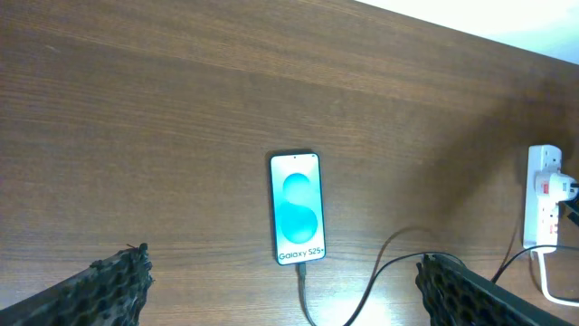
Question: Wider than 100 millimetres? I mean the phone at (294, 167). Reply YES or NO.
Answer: NO

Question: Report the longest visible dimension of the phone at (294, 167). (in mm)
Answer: 159

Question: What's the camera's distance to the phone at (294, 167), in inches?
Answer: 16.8

